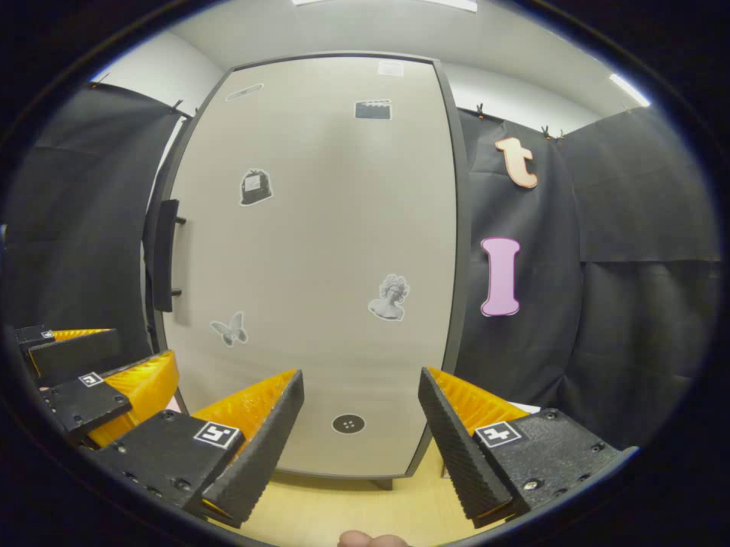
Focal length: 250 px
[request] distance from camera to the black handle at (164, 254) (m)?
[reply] around 0.223 m
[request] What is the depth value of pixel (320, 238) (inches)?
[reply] around 10.3 in
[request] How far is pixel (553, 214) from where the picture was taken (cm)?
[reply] around 77.0 cm
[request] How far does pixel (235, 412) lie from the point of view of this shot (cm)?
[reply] around 8.4 cm
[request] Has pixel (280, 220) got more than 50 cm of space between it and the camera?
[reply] no
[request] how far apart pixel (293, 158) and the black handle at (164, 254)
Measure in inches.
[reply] around 8.1 in
